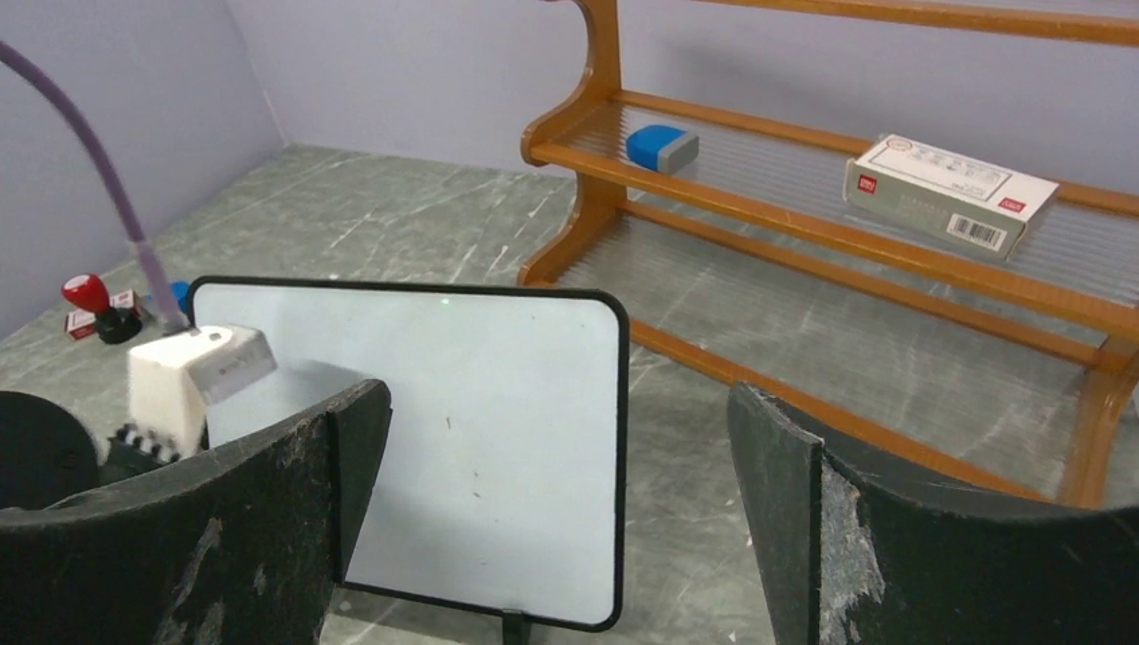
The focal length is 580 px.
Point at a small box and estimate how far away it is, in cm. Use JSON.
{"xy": [951, 195], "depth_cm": 37.1}
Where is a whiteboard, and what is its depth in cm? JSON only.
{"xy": [492, 531], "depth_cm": 36.1}
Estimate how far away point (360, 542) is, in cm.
38.7
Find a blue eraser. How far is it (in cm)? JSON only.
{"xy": [662, 148], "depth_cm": 47.8}
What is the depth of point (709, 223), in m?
0.67
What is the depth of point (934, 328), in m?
0.54
